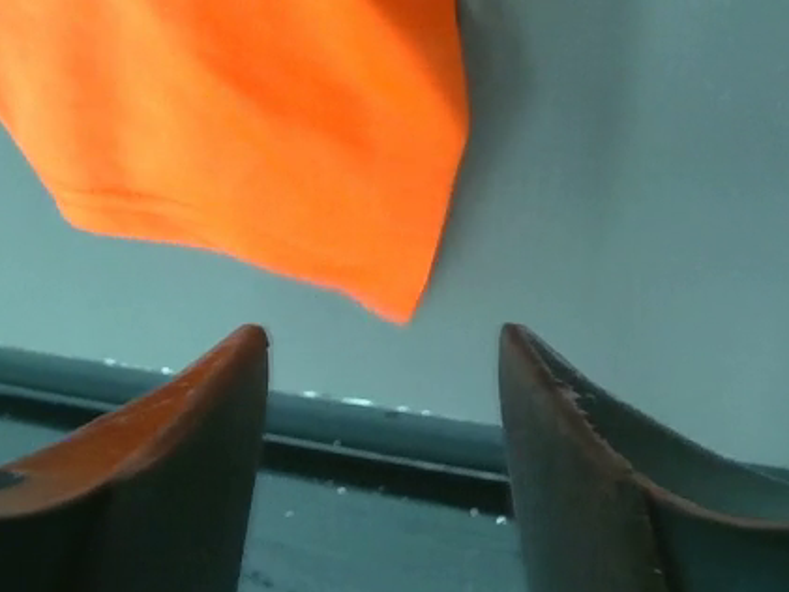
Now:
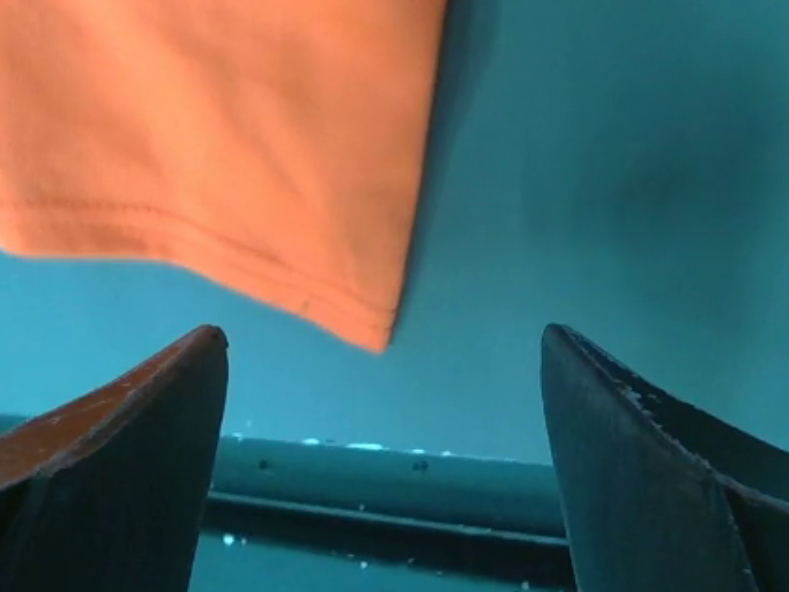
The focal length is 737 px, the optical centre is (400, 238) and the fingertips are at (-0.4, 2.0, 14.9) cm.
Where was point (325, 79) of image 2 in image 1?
[378, 128]
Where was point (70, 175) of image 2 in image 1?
[131, 170]
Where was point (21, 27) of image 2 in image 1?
[92, 40]
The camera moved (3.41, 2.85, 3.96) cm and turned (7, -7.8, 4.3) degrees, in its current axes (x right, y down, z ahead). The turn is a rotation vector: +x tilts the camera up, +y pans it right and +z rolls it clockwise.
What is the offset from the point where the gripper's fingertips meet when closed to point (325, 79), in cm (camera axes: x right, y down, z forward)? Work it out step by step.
In image 1: (378, 128)
Lens distortion: small
Without the rotation = (378, 128) rotated by (-7, 7.8, -4.3) degrees = (474, 217)
Parallax in x = 474 - 325 = 149 px
Pixels from centre = 474 - 400 = 74 px
Depth = (focal length * move right - pixels from centre * move ahead) / parallax = (737 * 3.41 - 74 * 3.96) / 149 = (2513.17 - 293.04) / 149 = 2220.13 / 149 = 14.9 cm
Right of the camera = (x - centre x) * depth / focal length = (325 - 400) * 14.9 / 737 = -1.5 cm
Down from the camera = (y - centre y) * depth / focal length = (79 - 238) * 14.9 / 737 = -3.2 cm
From the fingertips = (right, down, depth) - fingertips = (-1.5, -3.2, 14.9) - (-0.4, 2.0, 14.9) = (-1.1, -5.2, 0.0) cm
Would the fingertips close on that exact spot? no
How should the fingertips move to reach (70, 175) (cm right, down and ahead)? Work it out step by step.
In image 1: (131, 170)
Lens distortion: small
Without the rotation = (131, 170) rotated by (-7, 7.8, -4.3) degrees = (240, 277)
Parallax in x = 240 - 70 = 170 px
Pixels from centre = 240 - 400 = -160 px
Depth = (focal length * move right - pixels from centre * move ahead) / parallax = (737 * 3.41 - (-160) * 3.96) / 170 = (2513.17 - (-633.6)) / 170 = 3146.77 / 170 = 18.5 cm
Right of the camera = (x - centre x) * depth / focal length = (70 - 400) * 18.5 / 737 = -8.3 cm
Down from the camera = (y - centre y) * depth / focal length = (175 - 238) * 18.5 / 737 = -1.6 cm
From the fingertips = (right, down, depth) - fingertips = (-8.3, -1.6, 18.5) - (-0.4, 2.0, 14.9) = (-7.9, -3.6, 3.6) cm
Would the fingertips close on that exact spot? no
